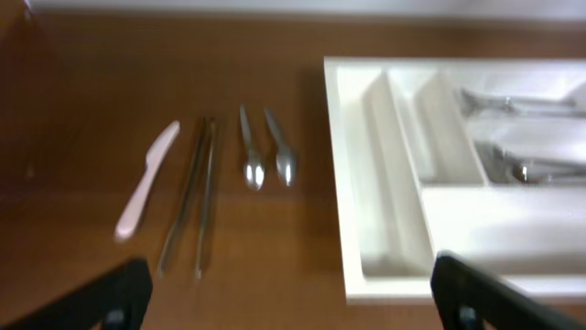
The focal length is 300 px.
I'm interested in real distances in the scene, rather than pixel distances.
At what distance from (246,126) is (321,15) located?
0.324m

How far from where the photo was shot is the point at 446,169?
399 mm

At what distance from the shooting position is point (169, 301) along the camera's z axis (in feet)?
1.012

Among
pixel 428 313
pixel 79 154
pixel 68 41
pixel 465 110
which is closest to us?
pixel 428 313

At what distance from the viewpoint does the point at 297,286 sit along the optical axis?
319 mm

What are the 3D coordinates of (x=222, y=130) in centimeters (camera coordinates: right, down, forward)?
(-10.4, -5.1, 43.4)

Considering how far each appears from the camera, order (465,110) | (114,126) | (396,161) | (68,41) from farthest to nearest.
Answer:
(68,41) > (465,110) > (114,126) > (396,161)

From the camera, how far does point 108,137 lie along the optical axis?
0.424 meters

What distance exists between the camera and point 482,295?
2.81 inches

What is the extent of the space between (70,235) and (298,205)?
270 millimetres

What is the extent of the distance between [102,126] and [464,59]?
24.16 inches

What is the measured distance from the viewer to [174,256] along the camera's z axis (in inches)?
13.14

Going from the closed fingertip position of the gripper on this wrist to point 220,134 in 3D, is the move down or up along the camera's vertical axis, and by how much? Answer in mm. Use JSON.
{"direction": "up", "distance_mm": 79}

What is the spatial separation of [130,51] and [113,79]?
72mm

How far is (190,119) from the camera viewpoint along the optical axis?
0.444m

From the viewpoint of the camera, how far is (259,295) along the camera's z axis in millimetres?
314

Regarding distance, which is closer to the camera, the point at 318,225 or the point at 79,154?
the point at 318,225

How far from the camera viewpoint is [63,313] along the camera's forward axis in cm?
6.1

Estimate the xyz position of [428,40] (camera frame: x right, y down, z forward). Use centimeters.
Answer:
(25.6, -23.7, 56.0)

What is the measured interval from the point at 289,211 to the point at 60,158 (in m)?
0.323

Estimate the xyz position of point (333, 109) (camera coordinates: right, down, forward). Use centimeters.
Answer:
(5.3, -7.5, 39.7)

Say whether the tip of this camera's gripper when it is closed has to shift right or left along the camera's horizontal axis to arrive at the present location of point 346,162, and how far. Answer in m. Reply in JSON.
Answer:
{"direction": "right", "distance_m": 0.063}

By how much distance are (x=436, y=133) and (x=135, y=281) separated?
0.433 m

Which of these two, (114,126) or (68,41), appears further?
(68,41)

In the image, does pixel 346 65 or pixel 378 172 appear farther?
pixel 346 65

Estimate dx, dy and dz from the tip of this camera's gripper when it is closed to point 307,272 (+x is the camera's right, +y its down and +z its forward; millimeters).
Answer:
(15, 84, 232)

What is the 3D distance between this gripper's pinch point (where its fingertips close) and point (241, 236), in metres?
0.264
